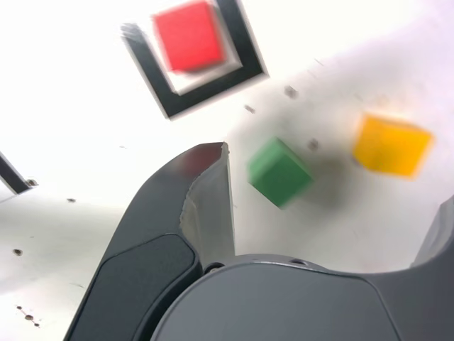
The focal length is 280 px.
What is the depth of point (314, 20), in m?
0.219
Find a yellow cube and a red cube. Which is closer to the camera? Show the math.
Yellow cube: at (391, 147), depth ≈ 22.3 cm
Red cube: at (186, 28), depth ≈ 18.9 cm
Depths: 18.9 < 22.3
Closer: red cube
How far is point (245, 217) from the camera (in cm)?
29.9
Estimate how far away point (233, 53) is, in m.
0.231
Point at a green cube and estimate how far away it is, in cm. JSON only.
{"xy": [279, 175], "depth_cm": 23.4}
